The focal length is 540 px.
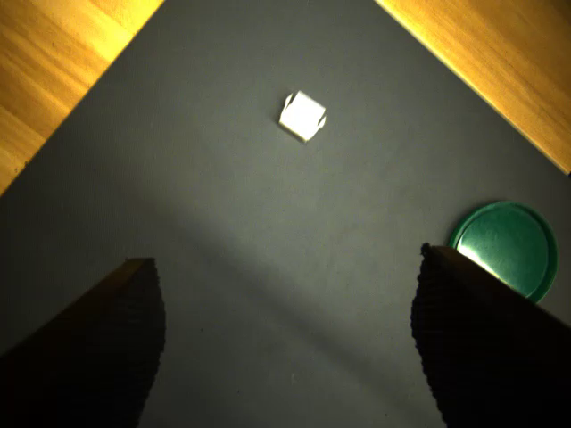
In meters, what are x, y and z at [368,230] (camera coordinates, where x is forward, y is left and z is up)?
(0.322, -0.048, -0.009)

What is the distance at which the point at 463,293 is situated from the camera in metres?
0.098

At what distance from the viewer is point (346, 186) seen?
325 millimetres

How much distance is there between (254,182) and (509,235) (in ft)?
0.532

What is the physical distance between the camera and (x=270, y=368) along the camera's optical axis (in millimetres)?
307

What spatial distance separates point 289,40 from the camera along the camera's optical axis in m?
0.323

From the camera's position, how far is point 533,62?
0.350 meters

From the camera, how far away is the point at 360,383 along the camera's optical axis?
1.045 ft

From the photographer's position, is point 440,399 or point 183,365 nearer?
point 440,399

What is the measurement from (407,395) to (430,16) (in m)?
0.232

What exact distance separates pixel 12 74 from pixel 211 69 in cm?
10.5

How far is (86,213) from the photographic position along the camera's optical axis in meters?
0.299

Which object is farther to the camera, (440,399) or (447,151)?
(447,151)

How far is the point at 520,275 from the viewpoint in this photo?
0.341 metres

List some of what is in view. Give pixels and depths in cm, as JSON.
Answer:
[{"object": "terminal", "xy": [302, 115], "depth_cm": 30.4}, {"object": "lid", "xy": [506, 250], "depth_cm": 33.9}]

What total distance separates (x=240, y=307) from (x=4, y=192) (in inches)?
5.55

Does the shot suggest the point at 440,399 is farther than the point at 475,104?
No

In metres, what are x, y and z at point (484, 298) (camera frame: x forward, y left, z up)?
(0.093, -0.034, -0.014)
